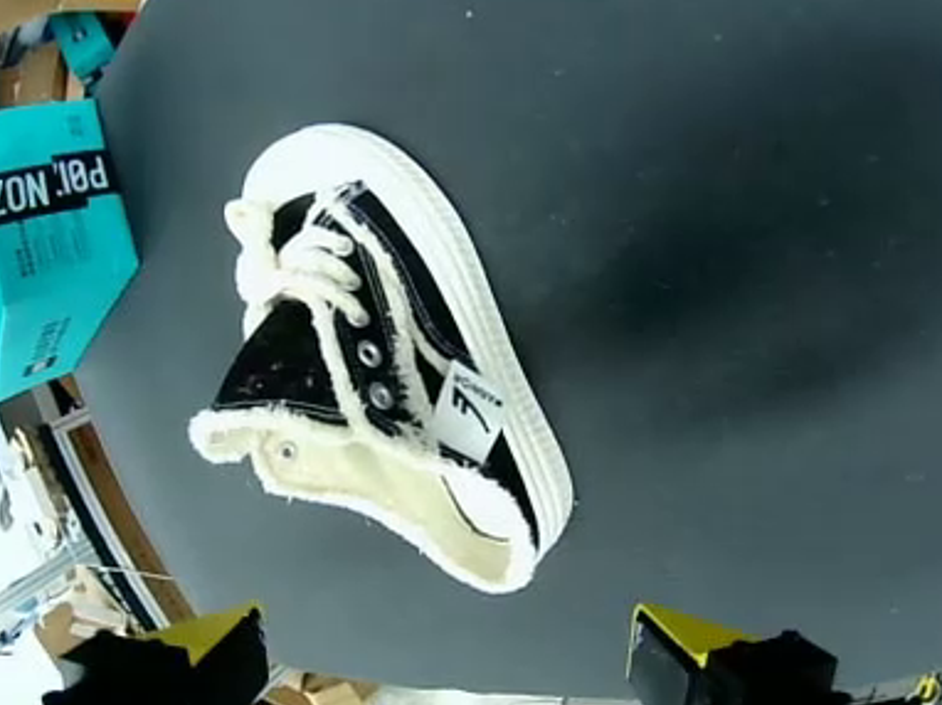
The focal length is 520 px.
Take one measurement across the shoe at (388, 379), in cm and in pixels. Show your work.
True span ≈ 15.0 cm
Endpoints: (331, 504), (461, 225)
Span in the image = √((461 - 331)² + (504 - 225)²) = 308 px
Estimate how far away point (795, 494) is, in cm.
20.1
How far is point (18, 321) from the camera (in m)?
0.355
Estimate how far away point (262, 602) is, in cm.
53.0
